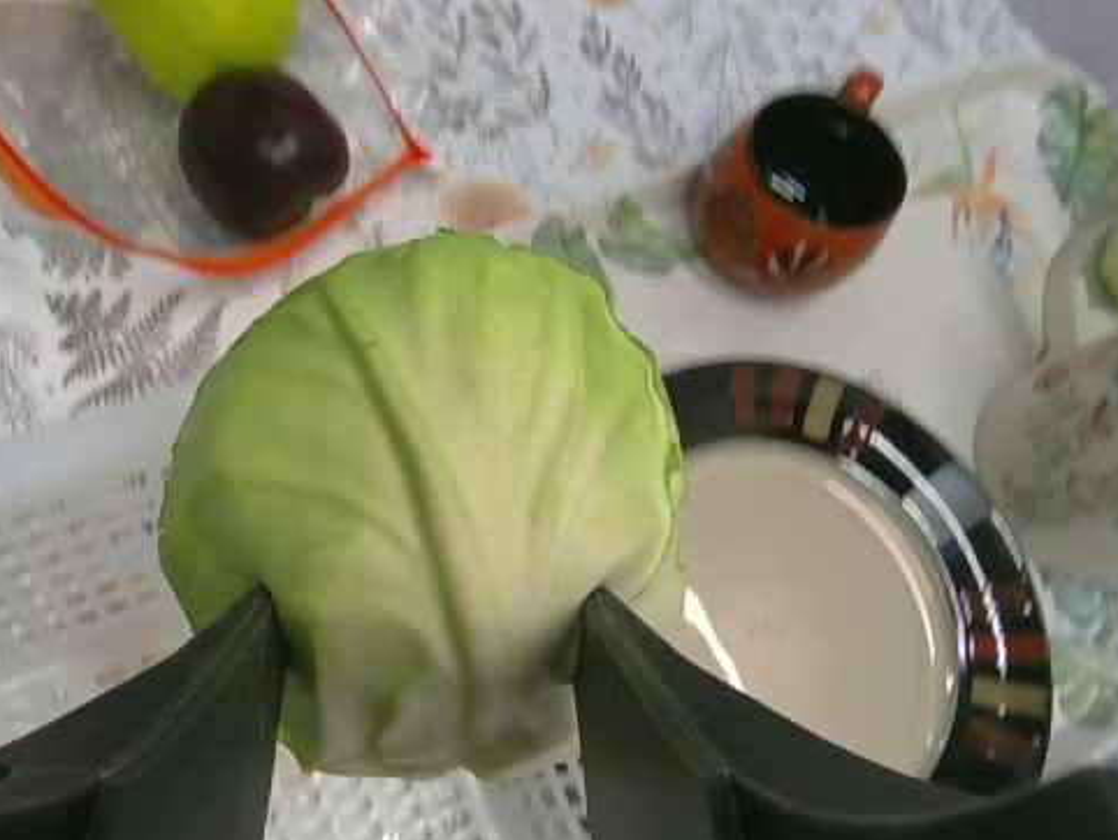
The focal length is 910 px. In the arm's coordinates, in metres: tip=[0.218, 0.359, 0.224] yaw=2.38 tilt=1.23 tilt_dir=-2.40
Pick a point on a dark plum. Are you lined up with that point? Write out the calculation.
Dark plum: at (260, 145)
Going straight down, the gripper lands at: (430, 607)
Gap right in the picture: about -0.040 m
Gap up in the picture: about 0.205 m
Picture right, in the arm's axes = (cos(yaw), sin(yaw)) = (cos(2.38), sin(2.38)) = (-0.724, 0.690)
Picture up, in the arm's axes = (-sin(yaw), cos(yaw)) = (-0.690, -0.724)
Move = gap right * picture right + gap up * picture up = -0.040 * (-0.724, 0.690) + 0.205 * (-0.690, -0.724) = (-0.112, -0.176) m
Target = tip + move = (0.218, 0.359) + (-0.112, -0.176) = (0.106, 0.183) m
Distance to move = sqrt((-0.112)^2 + (-0.176)^2) = 0.209 m
Lined up (within 0.02 m)? 0.209 >= 0.02, so no
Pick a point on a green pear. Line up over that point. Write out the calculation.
Green pear: at (198, 3)
Going straight down, the gripper lands at: (430, 607)
Gap right in the picture: about -0.067 m
Gap up in the picture: about 0.255 m
Picture right, in the arm's axes = (cos(yaw), sin(yaw)) = (cos(2.38), sin(2.38)) = (-0.724, 0.690)
Picture up, in the arm's axes = (-sin(yaw), cos(yaw)) = (-0.690, -0.724)
Move = gap right * picture right + gap up * picture up = -0.067 * (-0.724, 0.690) + 0.255 * (-0.690, -0.724) = (-0.127, -0.231) m
Target = tip + move = (0.218, 0.359) + (-0.127, -0.231) = (0.091, 0.128) m
Distance to move = sqrt((-0.127)^2 + (-0.231)^2) = 0.264 m
Lined up before the move (within 0.02 m)? 0.264 >= 0.02, so no
